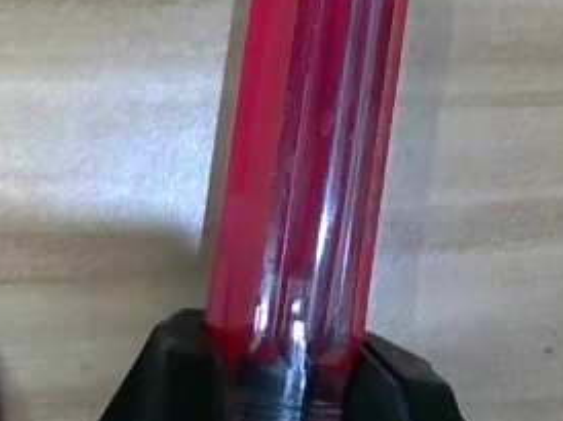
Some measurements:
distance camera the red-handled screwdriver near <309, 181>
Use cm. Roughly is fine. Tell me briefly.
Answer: About 10 cm from the camera.
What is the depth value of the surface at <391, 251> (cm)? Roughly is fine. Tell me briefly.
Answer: Roughly 12 cm.
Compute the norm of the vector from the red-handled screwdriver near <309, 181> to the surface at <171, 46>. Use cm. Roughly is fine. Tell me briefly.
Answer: About 3 cm, straight-line.
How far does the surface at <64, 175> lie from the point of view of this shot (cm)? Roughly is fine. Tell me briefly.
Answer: Close to 11 cm.
